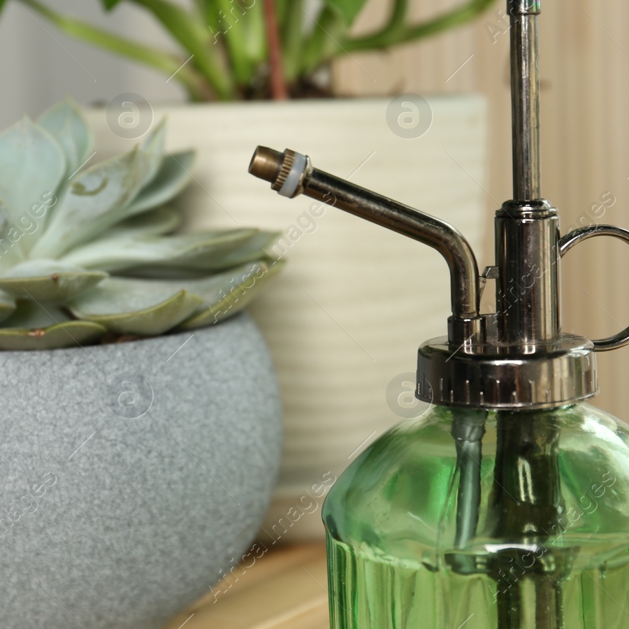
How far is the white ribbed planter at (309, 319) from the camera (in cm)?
54.2
